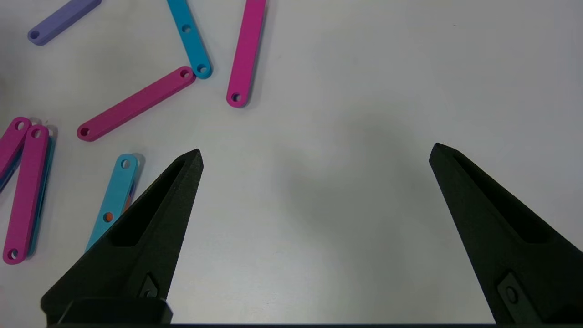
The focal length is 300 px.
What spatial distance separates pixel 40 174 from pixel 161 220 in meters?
0.28

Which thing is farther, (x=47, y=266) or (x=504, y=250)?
(x=47, y=266)

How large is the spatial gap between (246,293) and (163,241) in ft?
0.62

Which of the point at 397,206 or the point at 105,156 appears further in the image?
the point at 105,156

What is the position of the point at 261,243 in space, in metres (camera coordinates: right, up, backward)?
(-0.029, -0.067, -0.263)

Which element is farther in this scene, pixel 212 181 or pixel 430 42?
pixel 430 42

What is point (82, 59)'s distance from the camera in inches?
12.33

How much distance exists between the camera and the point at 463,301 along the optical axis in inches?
9.63

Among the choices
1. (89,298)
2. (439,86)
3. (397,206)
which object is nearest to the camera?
(89,298)

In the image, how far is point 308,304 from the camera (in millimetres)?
250

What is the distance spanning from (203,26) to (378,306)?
322mm

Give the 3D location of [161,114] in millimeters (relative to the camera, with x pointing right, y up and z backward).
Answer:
(-132, 53, -295)

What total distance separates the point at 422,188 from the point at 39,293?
35.7 centimetres

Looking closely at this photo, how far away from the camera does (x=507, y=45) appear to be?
0.29 meters

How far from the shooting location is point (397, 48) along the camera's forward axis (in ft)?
0.98

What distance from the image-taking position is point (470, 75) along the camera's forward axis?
0.29 m

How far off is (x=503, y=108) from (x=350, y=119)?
147 mm

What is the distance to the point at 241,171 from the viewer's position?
279 mm

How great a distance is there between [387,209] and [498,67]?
0.18 metres

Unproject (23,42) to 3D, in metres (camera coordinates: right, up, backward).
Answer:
(-0.295, 0.136, -0.321)

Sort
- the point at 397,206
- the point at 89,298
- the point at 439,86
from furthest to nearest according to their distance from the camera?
the point at 439,86 > the point at 397,206 > the point at 89,298

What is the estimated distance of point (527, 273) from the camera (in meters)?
0.07

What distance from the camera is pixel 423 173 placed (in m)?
0.27
